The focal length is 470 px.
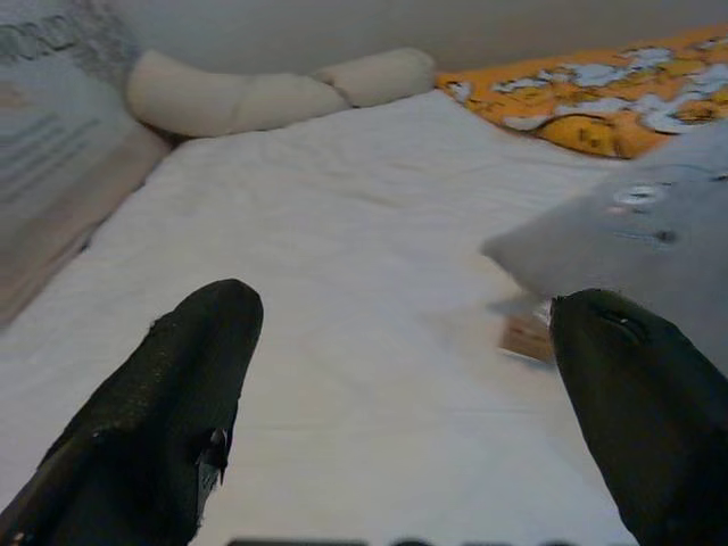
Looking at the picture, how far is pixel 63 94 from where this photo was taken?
83.0 centimetres

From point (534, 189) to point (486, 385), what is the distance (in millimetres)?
368

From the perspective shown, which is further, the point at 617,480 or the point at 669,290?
the point at 669,290

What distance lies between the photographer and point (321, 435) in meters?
0.35

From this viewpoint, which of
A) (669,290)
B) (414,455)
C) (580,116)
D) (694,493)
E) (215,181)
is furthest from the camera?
(215,181)

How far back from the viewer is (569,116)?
0.75 metres

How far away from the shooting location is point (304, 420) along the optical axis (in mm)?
363

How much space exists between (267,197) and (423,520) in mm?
589

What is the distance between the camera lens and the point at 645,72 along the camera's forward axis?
975 millimetres

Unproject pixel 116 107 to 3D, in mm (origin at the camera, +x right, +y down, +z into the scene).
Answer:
(-535, -355, 983)

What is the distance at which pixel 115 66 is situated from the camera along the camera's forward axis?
1.04m

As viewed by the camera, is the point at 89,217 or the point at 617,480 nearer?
the point at 617,480

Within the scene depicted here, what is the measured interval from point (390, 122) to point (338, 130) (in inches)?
4.48

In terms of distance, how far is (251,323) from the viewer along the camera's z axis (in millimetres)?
96

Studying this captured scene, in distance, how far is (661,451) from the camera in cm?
6.7

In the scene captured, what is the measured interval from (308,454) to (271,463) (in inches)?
1.09

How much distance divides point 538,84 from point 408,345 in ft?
2.75

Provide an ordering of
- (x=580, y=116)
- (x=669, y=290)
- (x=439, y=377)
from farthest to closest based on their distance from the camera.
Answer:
(x=580, y=116) → (x=439, y=377) → (x=669, y=290)

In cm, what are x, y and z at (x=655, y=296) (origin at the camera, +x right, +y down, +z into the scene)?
(17.4, 1.3, 28.0)

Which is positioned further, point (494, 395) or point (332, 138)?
point (332, 138)

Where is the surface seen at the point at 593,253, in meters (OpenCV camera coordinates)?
(0.153, -0.014, 0.317)

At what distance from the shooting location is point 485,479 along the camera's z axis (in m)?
0.30

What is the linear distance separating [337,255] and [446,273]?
14.3cm
